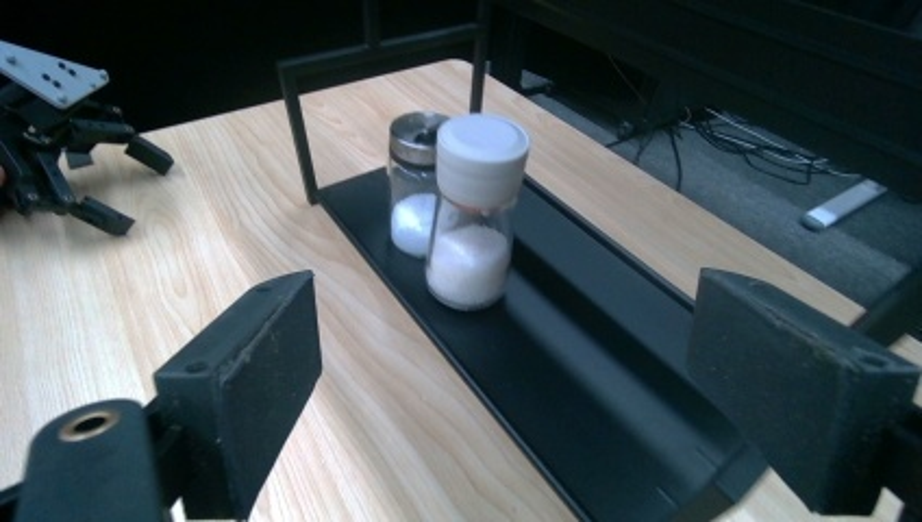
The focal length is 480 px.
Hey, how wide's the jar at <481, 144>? 1.8 inches
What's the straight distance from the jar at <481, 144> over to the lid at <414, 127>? 3.5 inches
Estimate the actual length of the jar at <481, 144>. 5.4 inches
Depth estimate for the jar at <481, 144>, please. 10.9 inches
